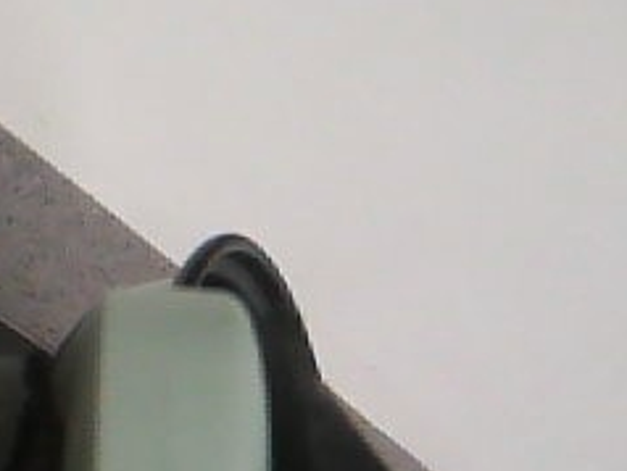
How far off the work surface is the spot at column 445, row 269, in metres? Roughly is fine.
0.10
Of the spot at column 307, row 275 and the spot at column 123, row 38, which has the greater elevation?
spot at column 123, row 38
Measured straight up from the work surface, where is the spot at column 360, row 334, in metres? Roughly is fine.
0.04
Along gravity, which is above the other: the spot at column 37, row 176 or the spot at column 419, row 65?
spot at column 419, row 65
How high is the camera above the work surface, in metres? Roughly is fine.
0.25
